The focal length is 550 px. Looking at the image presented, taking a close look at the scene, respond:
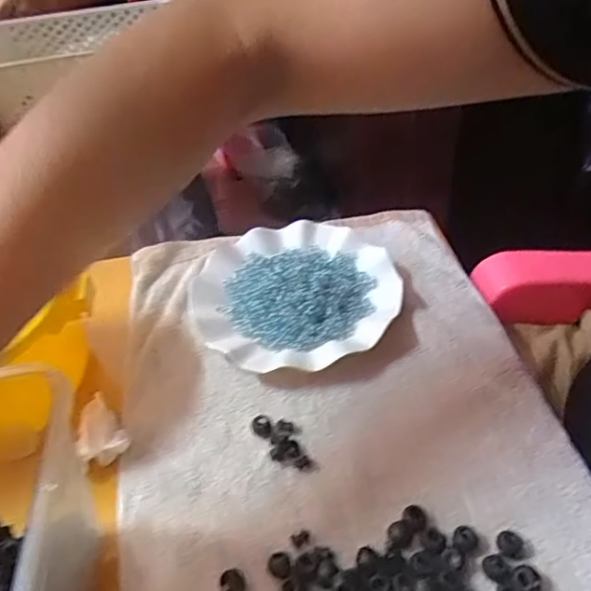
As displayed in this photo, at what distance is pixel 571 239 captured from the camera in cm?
82.2

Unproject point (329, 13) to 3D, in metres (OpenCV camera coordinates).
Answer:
(0.016, -0.133, 0.259)

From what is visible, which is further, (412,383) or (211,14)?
(412,383)

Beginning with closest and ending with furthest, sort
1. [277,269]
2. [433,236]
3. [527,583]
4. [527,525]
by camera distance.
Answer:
[527,583] → [527,525] → [277,269] → [433,236]

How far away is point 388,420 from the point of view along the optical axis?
40.7cm

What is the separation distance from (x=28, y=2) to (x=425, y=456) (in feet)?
3.667

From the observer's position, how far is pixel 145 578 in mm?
334

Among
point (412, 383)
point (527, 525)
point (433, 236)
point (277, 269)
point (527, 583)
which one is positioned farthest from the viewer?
point (433, 236)

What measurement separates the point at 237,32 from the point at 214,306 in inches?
10.79

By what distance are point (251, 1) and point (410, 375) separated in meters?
0.292

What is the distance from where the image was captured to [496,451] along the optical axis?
38.4 cm

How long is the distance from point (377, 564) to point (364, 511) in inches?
1.54

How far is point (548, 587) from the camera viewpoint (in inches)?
12.65

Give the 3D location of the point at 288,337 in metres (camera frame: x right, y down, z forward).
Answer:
(-0.006, 0.035, 0.457)

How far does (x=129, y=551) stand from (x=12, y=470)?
0.124 m

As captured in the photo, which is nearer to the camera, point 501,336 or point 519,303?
point 501,336

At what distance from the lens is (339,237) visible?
0.540 meters

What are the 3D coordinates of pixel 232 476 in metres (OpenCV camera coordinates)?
(-0.044, 0.127, 0.385)

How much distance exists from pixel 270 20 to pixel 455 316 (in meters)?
0.305

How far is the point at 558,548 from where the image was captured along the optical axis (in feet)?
1.105

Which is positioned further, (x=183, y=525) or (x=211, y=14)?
(x=183, y=525)

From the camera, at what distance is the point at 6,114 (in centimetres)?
76.3

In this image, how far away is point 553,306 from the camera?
1.733 feet
